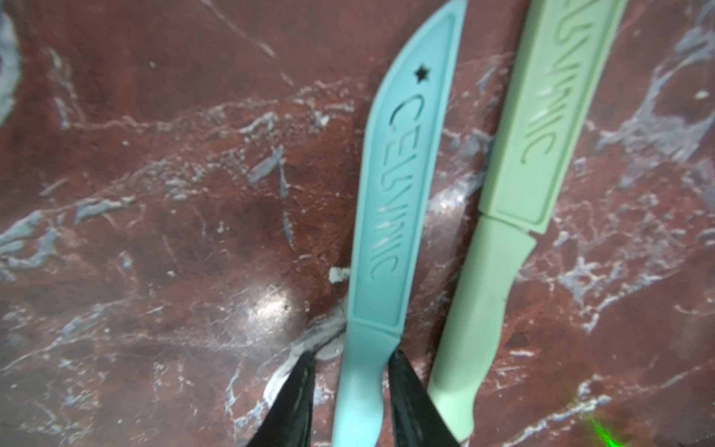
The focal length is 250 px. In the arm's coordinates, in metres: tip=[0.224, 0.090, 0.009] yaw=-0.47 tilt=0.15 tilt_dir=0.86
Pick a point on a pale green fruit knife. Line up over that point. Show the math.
Pale green fruit knife: at (569, 28)
Going straight down, the gripper lands at: (352, 363)
Error right in the picture: about 0.050 m
Error up in the picture: about 0.100 m
Picture right, in the arm's axes = (cos(yaw), sin(yaw)) = (cos(-0.47), sin(-0.47)) = (0.892, -0.453)
Picture up, in the arm's axes = (-sin(yaw), cos(yaw)) = (0.453, 0.892)
Move = error right * picture right + error up * picture up = 0.050 * (0.892, -0.453) + 0.100 * (0.453, 0.892) = (0.090, 0.067) m
Target = tip + move = (0.224, 0.090) + (0.090, 0.067) = (0.314, 0.157) m
Length of the move = sqrt(0.090^2 + 0.067^2) = 0.112 m
Lined up before moving (within 0.02 m)? 0.112 >= 0.02, so no
